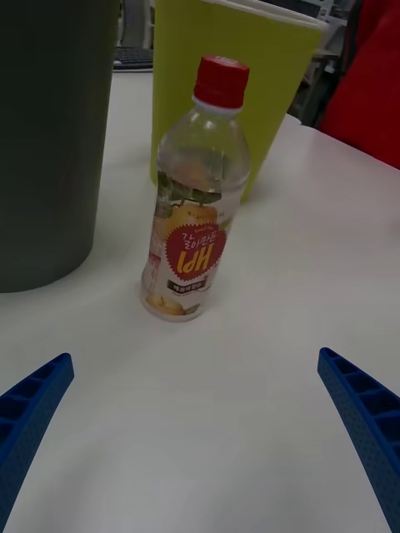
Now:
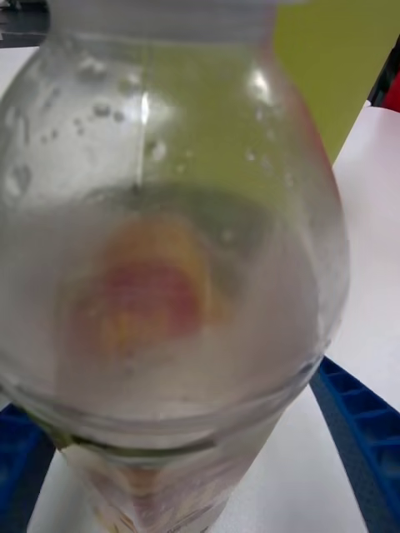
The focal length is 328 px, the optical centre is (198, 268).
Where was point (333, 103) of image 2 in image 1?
[262, 122]
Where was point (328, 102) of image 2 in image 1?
[260, 121]
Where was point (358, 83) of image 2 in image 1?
[275, 112]
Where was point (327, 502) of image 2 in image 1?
[252, 308]
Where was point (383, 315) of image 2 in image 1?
[289, 242]
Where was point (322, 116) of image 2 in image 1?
[256, 128]
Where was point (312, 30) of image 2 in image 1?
[251, 86]
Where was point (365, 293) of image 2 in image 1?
[280, 232]
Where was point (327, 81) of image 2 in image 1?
[259, 110]
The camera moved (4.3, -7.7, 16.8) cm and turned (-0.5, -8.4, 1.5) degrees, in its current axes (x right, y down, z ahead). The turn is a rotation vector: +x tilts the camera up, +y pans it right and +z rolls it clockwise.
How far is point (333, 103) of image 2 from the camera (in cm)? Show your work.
Match in image 1: (262, 122)
Lens distortion: small
Corrected for the turn = (262, 122) rotated by (0.5, 8.4, -1.5) degrees = (310, 110)
Disparity in x = 310 - 333 = -23 px
Pixels from centre = 310 - 198 = 112 px
Depth = (focal length · move right - pixels from centre · move ahead) / disparity = (328 · 4.3 - 112 · 16.8) / (-23) = (1410.4 - 1881.6) / (-23) = -471.2 / (-23) = 20.5 cm
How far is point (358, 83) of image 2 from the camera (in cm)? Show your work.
Match in image 1: (275, 112)
Lens distortion: small
Corrected for the turn = (275, 112) rotated by (0.5, 8.4, -1.5) degrees = (324, 98)
Disparity in x = 324 - 358 = -34 px
Pixels from centre = 324 - 198 = 126 px
Depth = (focal length · move right - pixels from centre · move ahead) / disparity = (328 · 4.3 - 126 · 16.8) / (-34) = (1410.4 - 2116.8) / (-34) = -706.4 / (-34) = 20.8 cm
